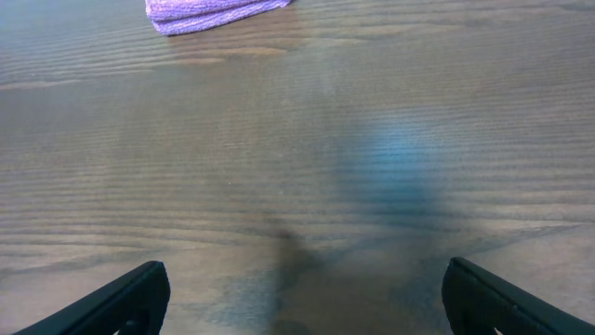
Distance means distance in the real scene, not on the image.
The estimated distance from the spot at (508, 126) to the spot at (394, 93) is 8.0 centimeters.
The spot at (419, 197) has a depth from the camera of 19.0 centimeters.
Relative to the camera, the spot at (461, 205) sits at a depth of 18.3 centimeters.
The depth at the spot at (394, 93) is 23.5 centimeters.
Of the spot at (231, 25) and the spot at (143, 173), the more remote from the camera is the spot at (231, 25).
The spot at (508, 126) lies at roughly 20.5 centimeters from the camera.
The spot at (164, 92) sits 27.7 centimeters from the camera.
